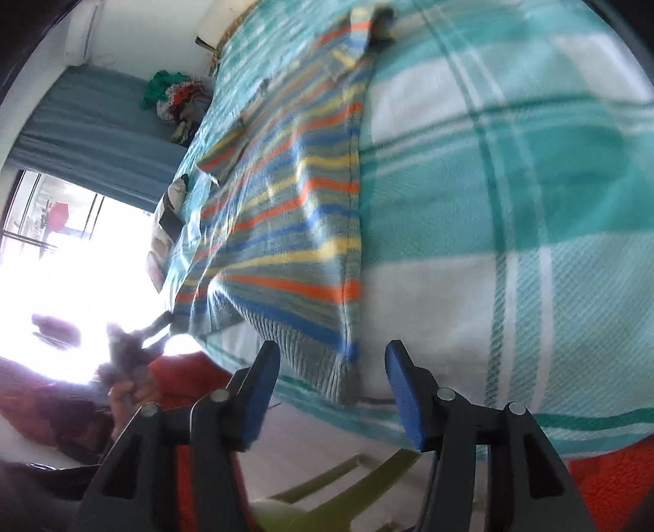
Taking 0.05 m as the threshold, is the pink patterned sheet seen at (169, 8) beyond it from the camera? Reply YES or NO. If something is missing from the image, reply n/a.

n/a

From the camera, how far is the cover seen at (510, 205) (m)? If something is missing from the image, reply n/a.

0.095 m

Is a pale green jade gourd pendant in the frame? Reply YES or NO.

NO

